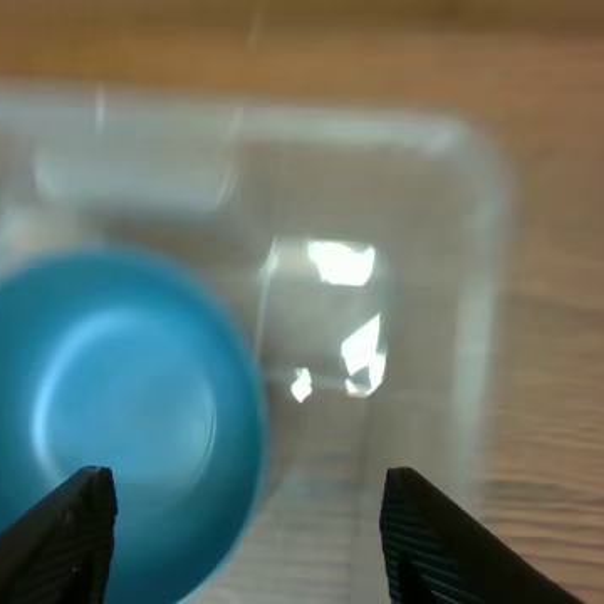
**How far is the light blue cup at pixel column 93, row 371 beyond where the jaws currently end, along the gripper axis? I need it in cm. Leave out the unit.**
18.2

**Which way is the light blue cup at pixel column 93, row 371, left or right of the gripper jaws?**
left

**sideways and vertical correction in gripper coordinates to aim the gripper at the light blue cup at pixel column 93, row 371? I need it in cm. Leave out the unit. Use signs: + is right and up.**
(-8.1, -8.8)

